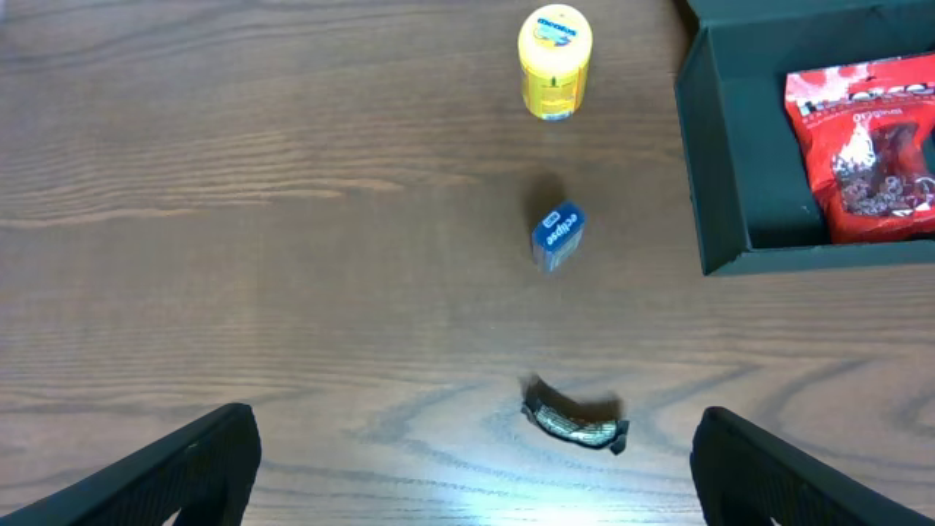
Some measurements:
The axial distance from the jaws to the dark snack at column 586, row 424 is 194 millimeters.
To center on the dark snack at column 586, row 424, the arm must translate right.
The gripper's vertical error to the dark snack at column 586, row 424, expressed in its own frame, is 191 millimeters down.
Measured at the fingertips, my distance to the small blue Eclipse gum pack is 257 millimeters.
